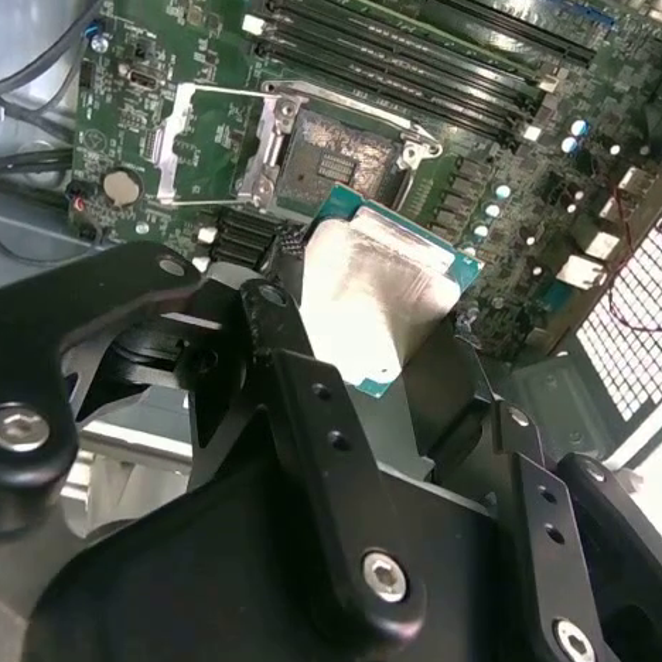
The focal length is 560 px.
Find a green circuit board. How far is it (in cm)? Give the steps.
Position in the image: (565, 60)
Opposite edges: (108, 40), (604, 193)
Size in the image = √((604 - 108)² + (193 - 40)²) = 519 px
Real size ≈ 27.8 cm
Distance = focal length × real size / size in the image = 560 × 27.8 / 519 = 30.0 cm
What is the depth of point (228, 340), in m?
0.107
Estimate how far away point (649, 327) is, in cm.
27.3
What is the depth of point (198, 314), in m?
0.105
